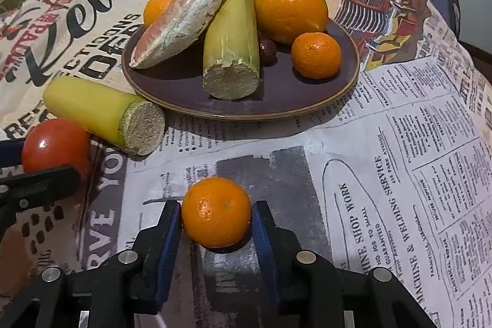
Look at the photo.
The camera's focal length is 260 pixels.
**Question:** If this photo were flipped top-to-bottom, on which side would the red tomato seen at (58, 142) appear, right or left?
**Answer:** left

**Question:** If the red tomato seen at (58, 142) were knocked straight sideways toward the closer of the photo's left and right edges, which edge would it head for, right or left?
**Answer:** left

